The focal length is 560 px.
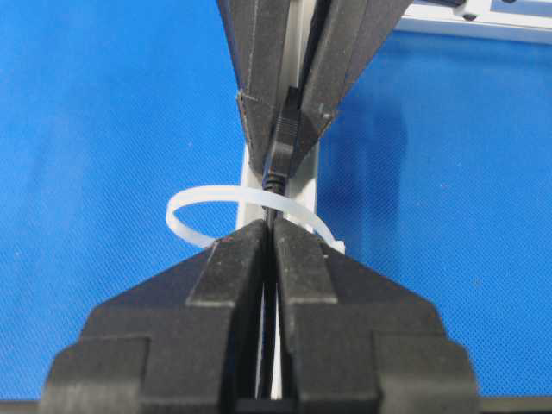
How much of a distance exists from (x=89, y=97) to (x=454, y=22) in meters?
0.176

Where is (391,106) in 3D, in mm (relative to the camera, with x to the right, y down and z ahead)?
(55, -50, 261)

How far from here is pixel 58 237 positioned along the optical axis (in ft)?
0.741

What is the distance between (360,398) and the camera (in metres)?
0.068

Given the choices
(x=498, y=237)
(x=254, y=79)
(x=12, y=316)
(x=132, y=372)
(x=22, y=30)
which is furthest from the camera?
(x=22, y=30)

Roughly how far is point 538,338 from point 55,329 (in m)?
0.183

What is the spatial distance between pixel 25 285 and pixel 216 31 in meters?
0.150

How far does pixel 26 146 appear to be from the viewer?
0.802 feet

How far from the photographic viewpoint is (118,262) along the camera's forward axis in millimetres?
222

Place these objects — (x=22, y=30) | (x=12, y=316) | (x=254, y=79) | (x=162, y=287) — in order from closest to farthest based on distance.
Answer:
(x=162, y=287), (x=254, y=79), (x=12, y=316), (x=22, y=30)

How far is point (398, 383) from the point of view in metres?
0.069

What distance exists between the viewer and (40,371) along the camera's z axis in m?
0.203

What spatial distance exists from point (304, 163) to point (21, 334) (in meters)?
0.124

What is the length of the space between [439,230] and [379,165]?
3.8cm

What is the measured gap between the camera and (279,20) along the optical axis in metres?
0.131

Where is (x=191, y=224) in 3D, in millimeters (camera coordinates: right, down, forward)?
(-33, 4, 230)

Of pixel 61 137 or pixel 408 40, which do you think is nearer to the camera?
pixel 61 137

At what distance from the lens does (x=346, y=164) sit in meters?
0.246

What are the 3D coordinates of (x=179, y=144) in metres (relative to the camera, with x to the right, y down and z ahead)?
(-0.041, -0.031, 0.248)

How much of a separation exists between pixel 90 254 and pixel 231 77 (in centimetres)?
10.6

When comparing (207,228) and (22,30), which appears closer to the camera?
(207,228)

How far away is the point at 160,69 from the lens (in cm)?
26.6
